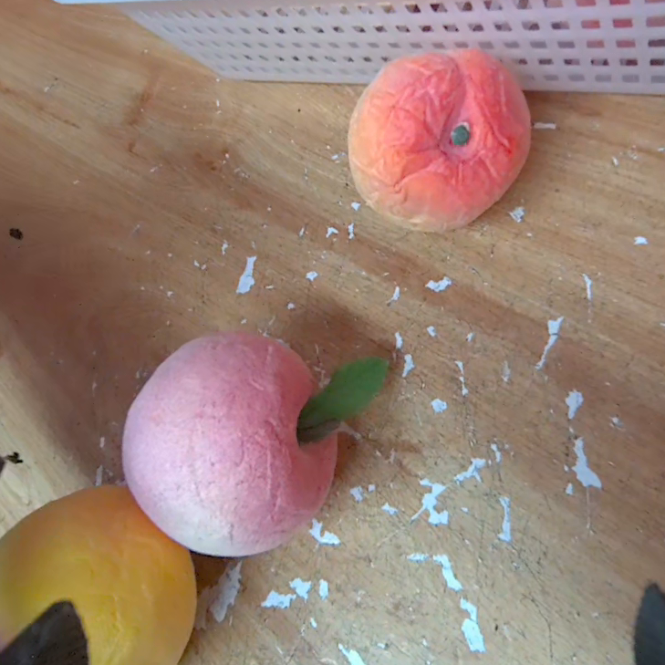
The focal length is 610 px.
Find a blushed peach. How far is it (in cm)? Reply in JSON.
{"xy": [439, 121], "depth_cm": 22.3}
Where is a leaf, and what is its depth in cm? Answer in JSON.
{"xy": [354, 388], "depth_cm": 23.1}
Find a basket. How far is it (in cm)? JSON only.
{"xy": [651, 11], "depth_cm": 19.9}
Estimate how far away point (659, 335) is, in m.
0.224
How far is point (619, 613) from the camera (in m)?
0.196
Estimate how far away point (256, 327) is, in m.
0.295
